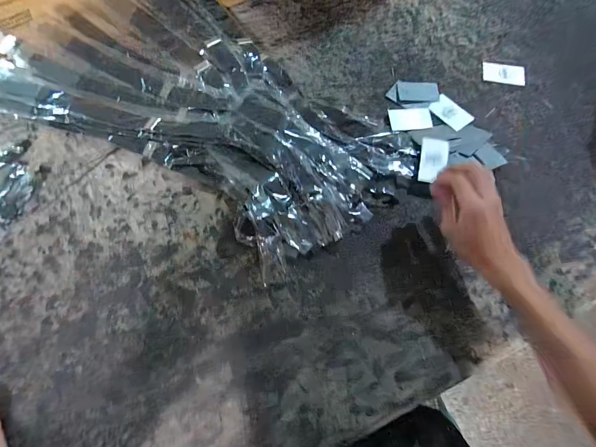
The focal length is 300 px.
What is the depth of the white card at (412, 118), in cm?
50.9
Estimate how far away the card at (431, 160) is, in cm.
46.8
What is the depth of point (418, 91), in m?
0.525
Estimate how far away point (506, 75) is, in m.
0.536
